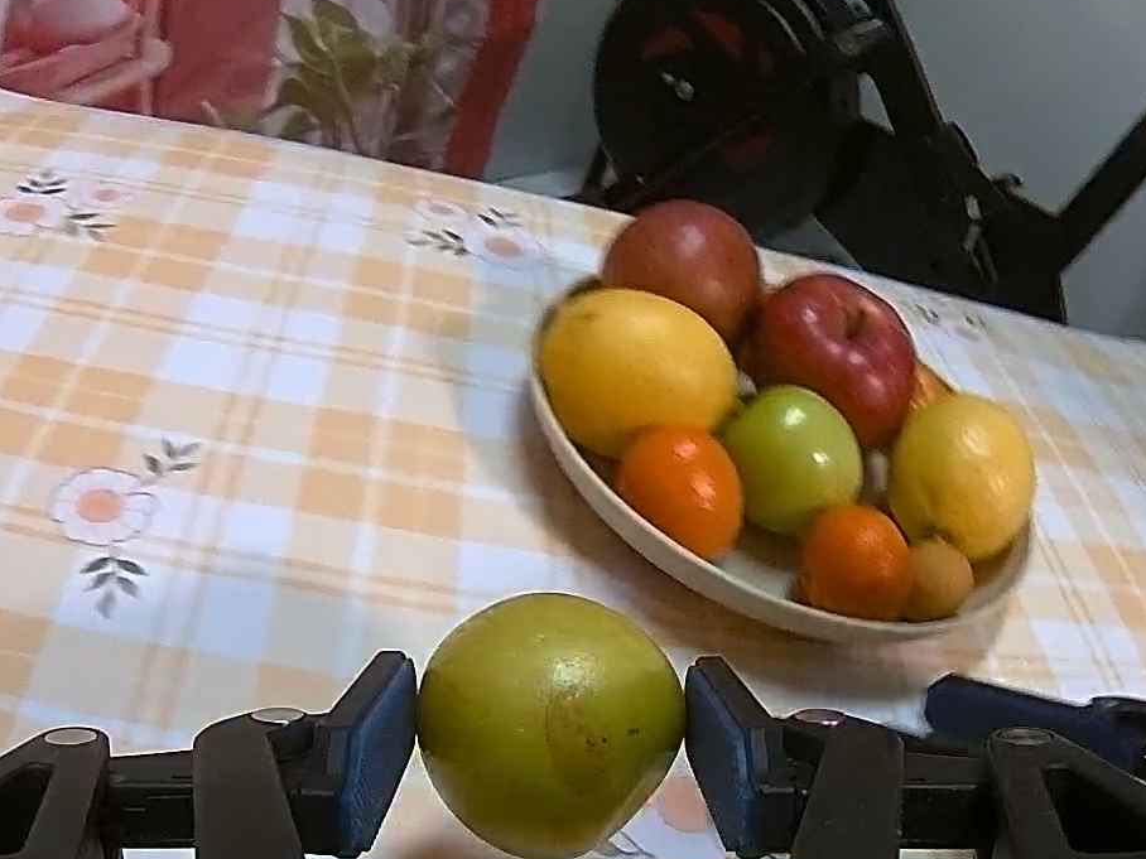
Q1. What's the minimum gripper opening that fits around the green fruit at [549, 759]?
1) 10 mm
2) 42 mm
3) 21 mm
4) 5 mm
A1. 2)

Q2. Which object has the greater depth, the green fruit at [549, 759] or the bowl at [654, 539]?
1) the green fruit
2) the bowl
A2. 2)

